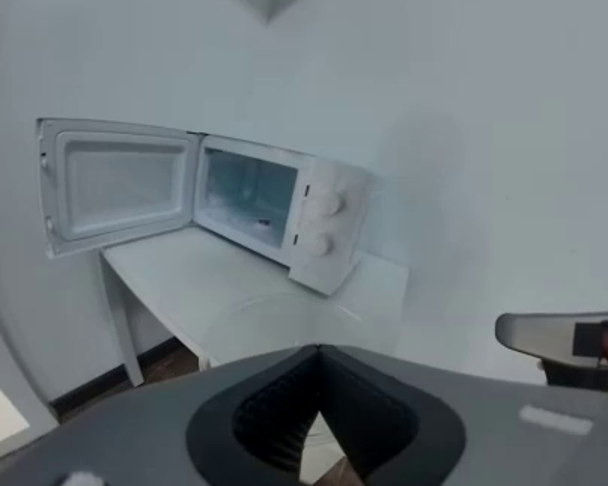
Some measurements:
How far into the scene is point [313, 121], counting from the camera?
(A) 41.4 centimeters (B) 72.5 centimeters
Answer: B
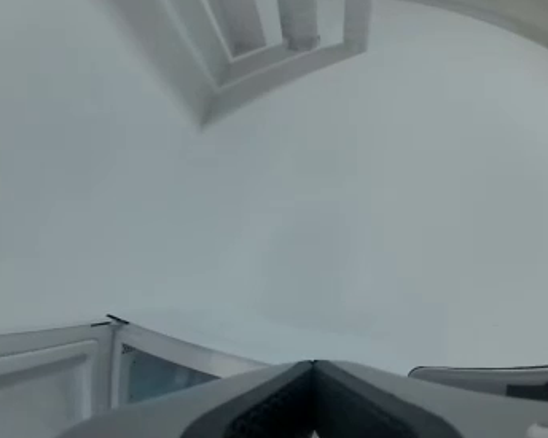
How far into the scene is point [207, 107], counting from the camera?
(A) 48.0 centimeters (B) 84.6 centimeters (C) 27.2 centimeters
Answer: B
